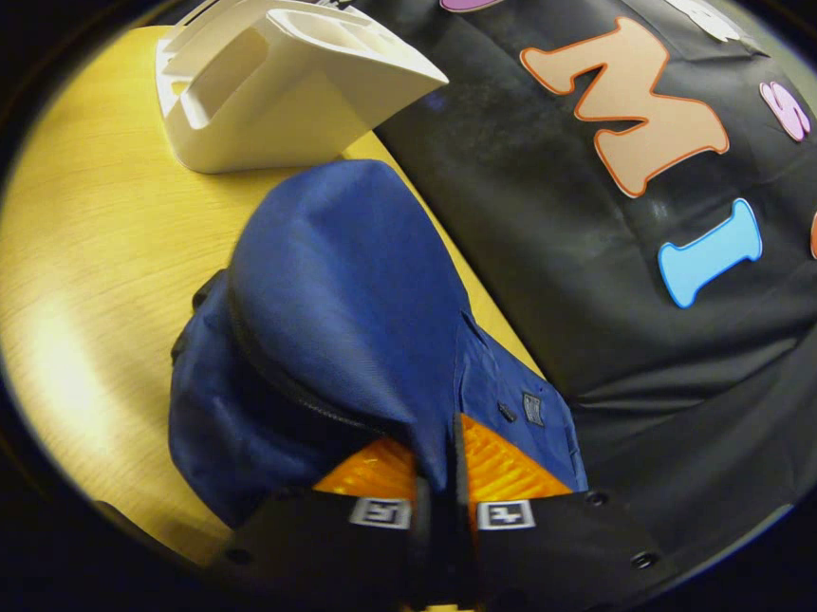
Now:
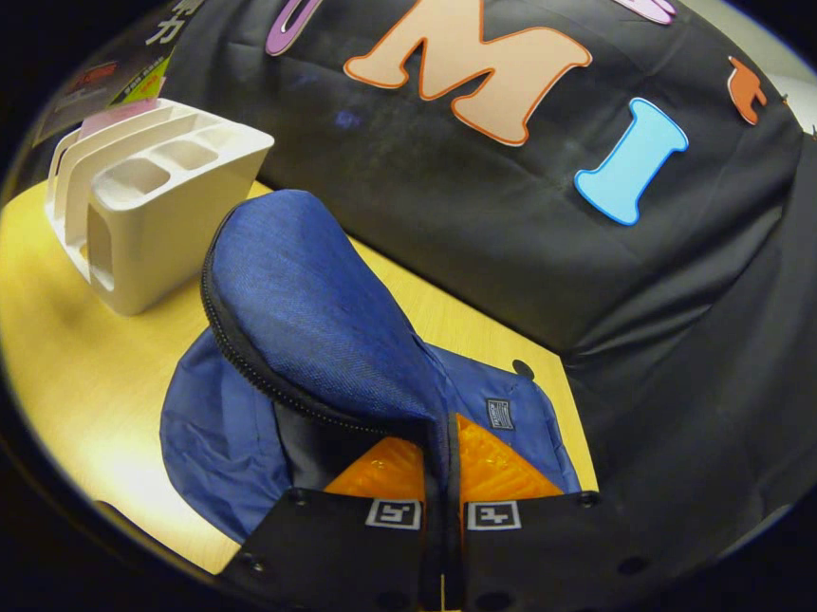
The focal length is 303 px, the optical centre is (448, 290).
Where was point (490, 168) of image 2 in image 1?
[597, 205]
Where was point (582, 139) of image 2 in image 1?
[683, 216]
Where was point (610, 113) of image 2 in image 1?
[716, 203]
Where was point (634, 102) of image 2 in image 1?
[738, 202]
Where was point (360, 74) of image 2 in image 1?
[532, 66]
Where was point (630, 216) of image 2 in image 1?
[686, 300]
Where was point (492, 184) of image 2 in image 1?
[592, 220]
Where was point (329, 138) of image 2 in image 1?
[466, 109]
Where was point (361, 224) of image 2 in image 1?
[451, 202]
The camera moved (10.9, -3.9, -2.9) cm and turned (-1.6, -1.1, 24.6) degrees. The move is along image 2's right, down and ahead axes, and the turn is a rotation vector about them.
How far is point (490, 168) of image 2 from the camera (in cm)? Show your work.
Same point in image 1: (597, 205)
Lens distortion: too large to triangulate
Depth ~ 51.6 cm
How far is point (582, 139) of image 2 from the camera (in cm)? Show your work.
Same point in image 1: (683, 216)
Lens distortion: too large to triangulate
Depth ~ 46.7 cm
